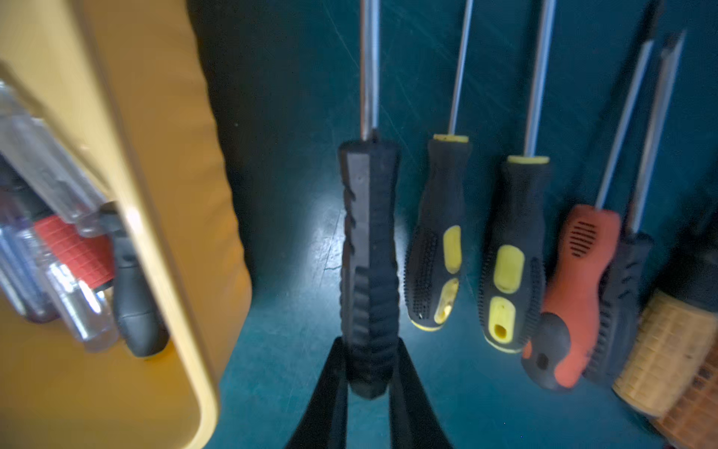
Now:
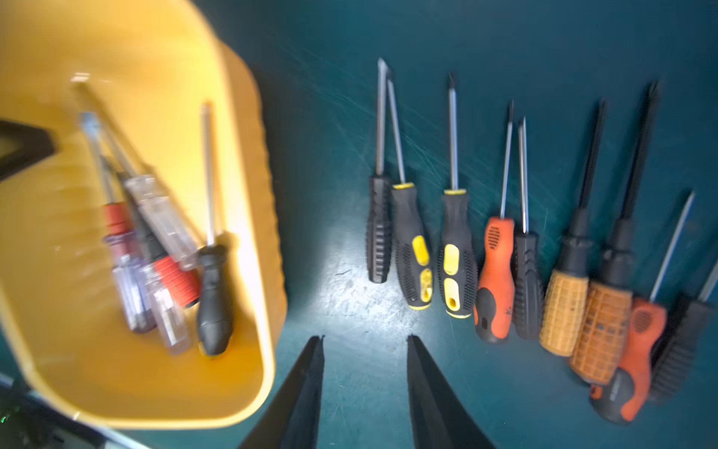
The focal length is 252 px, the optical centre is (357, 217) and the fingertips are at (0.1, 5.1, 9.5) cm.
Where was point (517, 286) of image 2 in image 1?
[602, 313]
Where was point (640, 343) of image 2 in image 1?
out of view
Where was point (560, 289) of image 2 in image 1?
[671, 323]
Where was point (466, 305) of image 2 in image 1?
[521, 338]
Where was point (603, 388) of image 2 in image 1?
out of view
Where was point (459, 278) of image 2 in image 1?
[520, 300]
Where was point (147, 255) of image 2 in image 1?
[27, 212]
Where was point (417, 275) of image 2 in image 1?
[437, 285]
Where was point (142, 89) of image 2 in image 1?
out of view
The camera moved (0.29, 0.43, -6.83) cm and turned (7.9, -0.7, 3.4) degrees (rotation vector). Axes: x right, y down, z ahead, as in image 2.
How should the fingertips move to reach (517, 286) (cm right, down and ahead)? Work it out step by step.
In image 1: (602, 313)
Lens distortion: small
With the camera's turn undone = (602, 313) rotated by (-7.9, 0.7, -3.4) degrees = (630, 340)
Disparity in x = 630 - 517 = 113 px
Pixels from centre = 630 - 357 = 273 px
Depth = (focal length × move right - pixels from centre × move ahead) / disparity = (252 × 0.29 - 273 × (-6.83)) / 113 = (73.08 - (-1864.59)) / 113 = 1937.67 / 113 = 17.1 cm
Right of the camera ≈ 10.9 cm
Down from the camera ≈ 4.3 cm
From the fingertips = (right, down, depth) - fingertips = (10.9, 4.3, 17.1) - (0.1, 5.1, 9.5) = (10.8, -0.8, 7.6) cm
Between the fingers? no
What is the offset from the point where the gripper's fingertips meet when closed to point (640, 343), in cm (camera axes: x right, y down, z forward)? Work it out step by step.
In image 1: out of view, so can't triangulate
Depth by eye ≈ 16.7 cm
Right of the camera ≈ 18.8 cm
Down from the camera ≈ 7.8 cm
From the fingertips = (right, down, depth) - fingertips = (18.8, 7.8, 16.7) - (0.1, 5.1, 9.5) = (18.7, 2.7, 7.2) cm
Between the fingers? no
